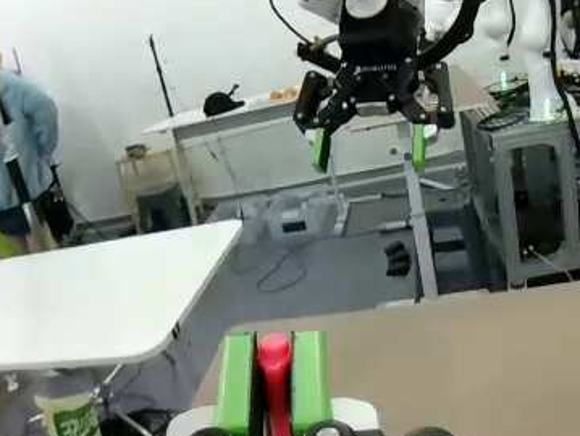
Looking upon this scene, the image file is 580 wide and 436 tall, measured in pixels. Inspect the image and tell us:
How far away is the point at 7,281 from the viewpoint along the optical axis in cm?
142.9

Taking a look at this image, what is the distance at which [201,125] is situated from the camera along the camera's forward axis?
3.62 metres

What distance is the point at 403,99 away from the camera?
524 mm

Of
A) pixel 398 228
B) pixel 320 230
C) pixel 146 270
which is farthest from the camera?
pixel 320 230

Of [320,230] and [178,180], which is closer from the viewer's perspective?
[320,230]

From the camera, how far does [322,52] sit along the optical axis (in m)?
0.63

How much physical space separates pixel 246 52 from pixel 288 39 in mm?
329

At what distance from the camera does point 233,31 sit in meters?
4.18

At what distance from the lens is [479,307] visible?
834mm

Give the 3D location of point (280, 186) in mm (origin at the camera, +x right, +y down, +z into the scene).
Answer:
(-74, -246, 4589)

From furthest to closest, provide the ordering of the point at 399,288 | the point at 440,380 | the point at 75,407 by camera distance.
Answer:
the point at 399,288 → the point at 75,407 → the point at 440,380

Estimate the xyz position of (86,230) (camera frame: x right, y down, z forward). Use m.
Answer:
(-1.703, 0.103, 4.715)

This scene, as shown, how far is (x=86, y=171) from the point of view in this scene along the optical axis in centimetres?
472.2

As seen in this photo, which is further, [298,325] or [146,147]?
[146,147]

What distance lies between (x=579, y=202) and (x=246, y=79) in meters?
2.64

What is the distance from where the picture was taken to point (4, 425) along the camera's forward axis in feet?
7.70

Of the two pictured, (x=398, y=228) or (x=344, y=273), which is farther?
(x=398, y=228)

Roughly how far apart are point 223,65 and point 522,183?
7.819 ft

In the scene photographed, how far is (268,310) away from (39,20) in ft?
10.17

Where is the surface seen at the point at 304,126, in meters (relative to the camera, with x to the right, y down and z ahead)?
(0.014, -0.088, 0.559)

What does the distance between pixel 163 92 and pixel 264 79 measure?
78.0 cm

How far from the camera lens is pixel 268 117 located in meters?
3.58

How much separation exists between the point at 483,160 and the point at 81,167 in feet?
10.96
